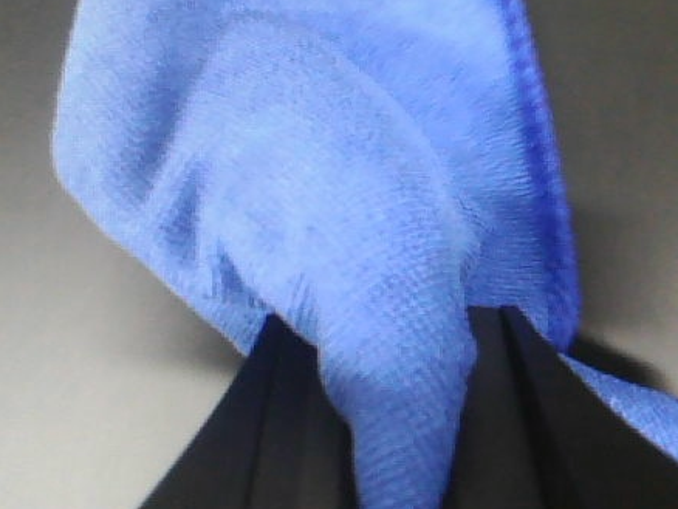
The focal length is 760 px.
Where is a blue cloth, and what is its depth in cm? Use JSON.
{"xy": [305, 115], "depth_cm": 11.7}
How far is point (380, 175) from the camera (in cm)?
11.0
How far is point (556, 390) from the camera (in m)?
0.087
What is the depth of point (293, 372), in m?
0.097
